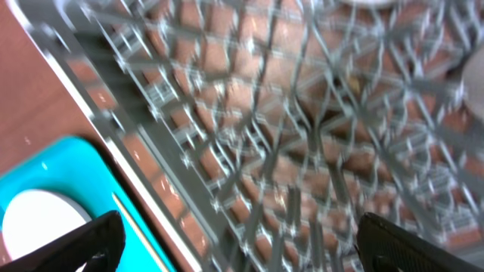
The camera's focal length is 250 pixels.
Question: tcp to the blurred rack located at (303, 113) along the approach axis, how far
Use centimeters.
Answer: roughly 18.3 cm

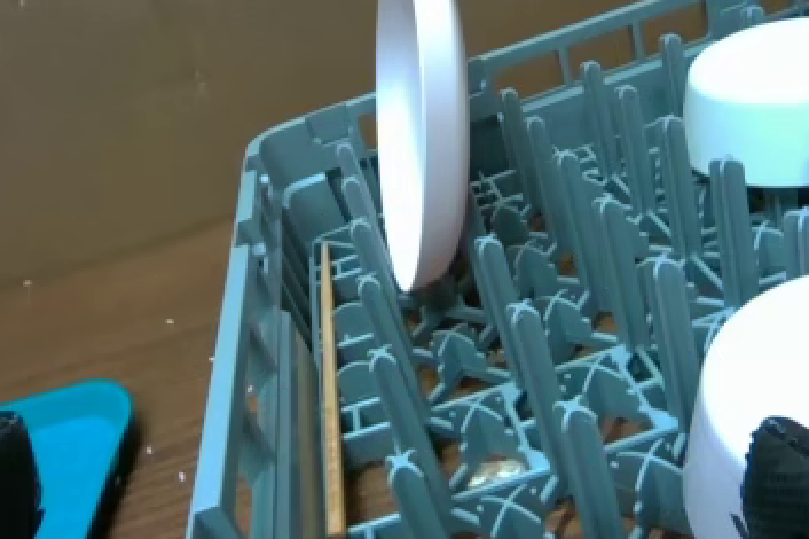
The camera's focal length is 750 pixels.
Question: tcp to the thin wooden stick located at (328, 381) along the approach axis, how far
Use centimeters.
Answer: roughly 22.3 cm

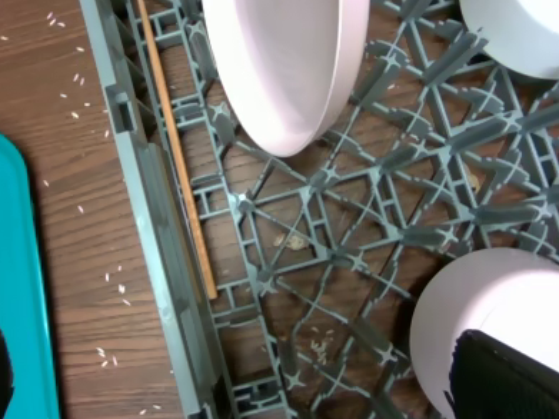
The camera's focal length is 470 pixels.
Question: tcp to the dish rack located at (319, 228) along the approach axis, how far
Use centimeters.
Answer: roughly 22.4 cm

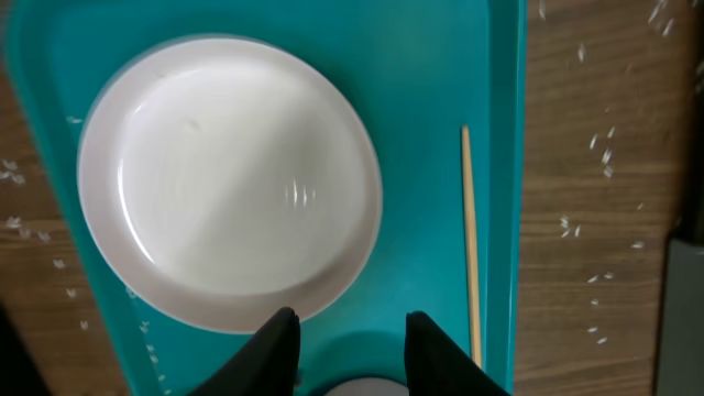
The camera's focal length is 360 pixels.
Question: tcp to the plate located at (230, 180) along the approach axis, how far
Use centimeters.
Answer: roughly 15.0 cm

